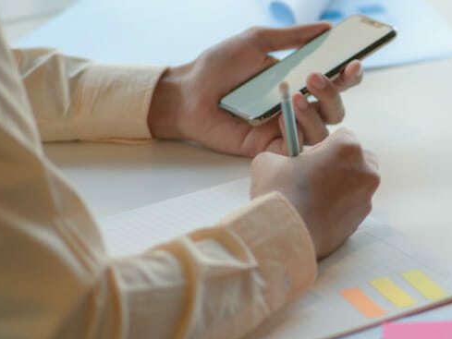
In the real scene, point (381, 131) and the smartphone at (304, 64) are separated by nine centimetres, point to point.
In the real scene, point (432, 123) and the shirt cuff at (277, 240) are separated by thirty-one centimetres, point to point.
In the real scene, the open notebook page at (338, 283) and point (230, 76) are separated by thirty-one centimetres, point to point.
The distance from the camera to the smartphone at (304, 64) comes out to one hundred thirty-three centimetres.
